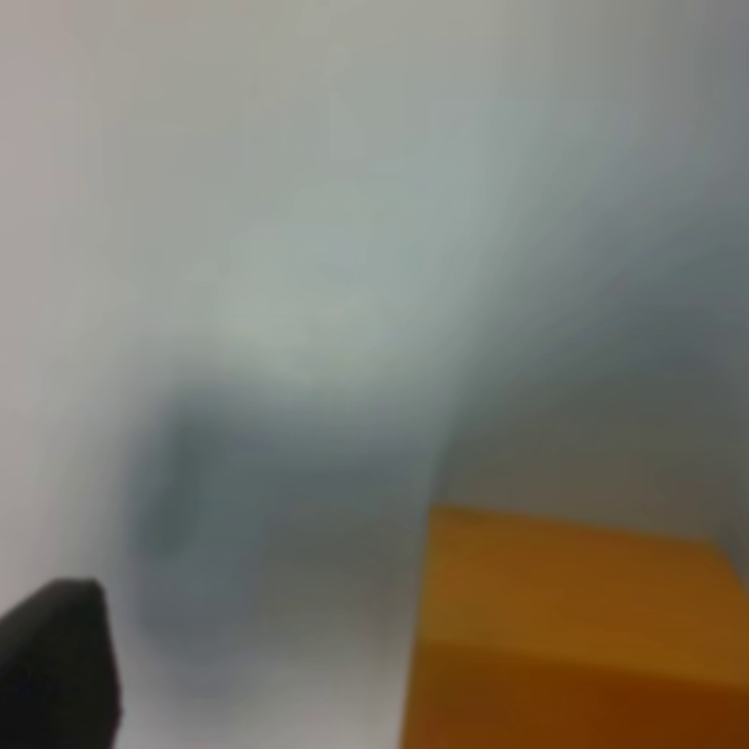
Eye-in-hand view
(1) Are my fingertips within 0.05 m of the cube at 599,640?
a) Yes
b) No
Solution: a
